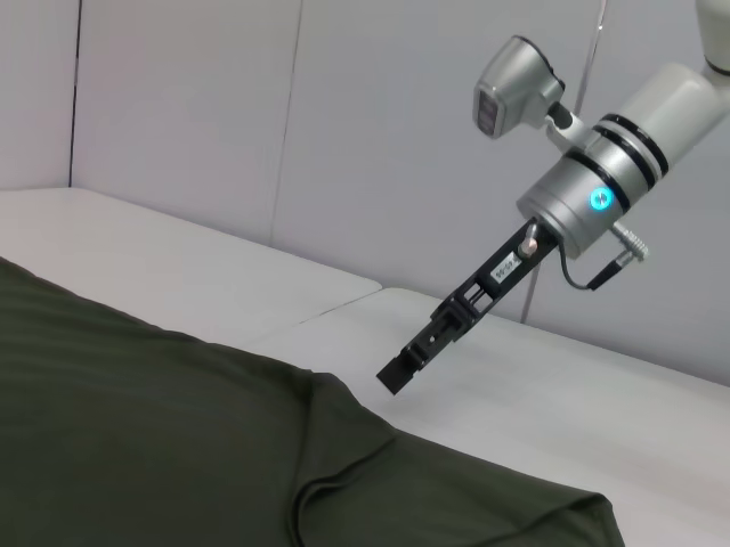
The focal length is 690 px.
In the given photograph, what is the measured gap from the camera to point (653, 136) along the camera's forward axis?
48.1 centimetres

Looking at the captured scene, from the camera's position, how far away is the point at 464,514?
43.8 cm

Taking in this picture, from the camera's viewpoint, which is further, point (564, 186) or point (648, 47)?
point (648, 47)

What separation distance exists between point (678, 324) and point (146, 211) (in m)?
0.764

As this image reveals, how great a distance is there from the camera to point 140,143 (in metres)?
1.091

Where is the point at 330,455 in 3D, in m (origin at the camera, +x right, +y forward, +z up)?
(-0.018, 0.476, -0.121)

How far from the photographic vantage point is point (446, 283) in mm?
908

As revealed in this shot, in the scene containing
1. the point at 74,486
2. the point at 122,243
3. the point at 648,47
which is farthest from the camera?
the point at 122,243

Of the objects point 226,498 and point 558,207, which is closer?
point 226,498

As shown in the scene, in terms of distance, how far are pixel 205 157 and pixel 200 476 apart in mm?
698

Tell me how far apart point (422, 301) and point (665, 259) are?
0.285 meters

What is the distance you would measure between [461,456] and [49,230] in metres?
0.640

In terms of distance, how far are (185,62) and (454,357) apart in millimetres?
622

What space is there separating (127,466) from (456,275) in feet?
1.821

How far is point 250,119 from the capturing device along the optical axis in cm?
100.1

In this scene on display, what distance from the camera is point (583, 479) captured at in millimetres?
518

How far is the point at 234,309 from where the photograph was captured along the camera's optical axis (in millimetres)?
739

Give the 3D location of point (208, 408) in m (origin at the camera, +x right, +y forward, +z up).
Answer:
(-0.110, 0.516, -0.097)

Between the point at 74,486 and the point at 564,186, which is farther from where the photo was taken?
the point at 564,186

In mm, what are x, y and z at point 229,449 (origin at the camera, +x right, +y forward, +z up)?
(-85, 465, -114)

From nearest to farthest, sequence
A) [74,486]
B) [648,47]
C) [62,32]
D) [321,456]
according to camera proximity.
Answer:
[74,486] → [321,456] → [648,47] → [62,32]

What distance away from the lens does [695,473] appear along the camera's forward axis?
55.6 centimetres

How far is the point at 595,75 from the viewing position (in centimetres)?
78.2
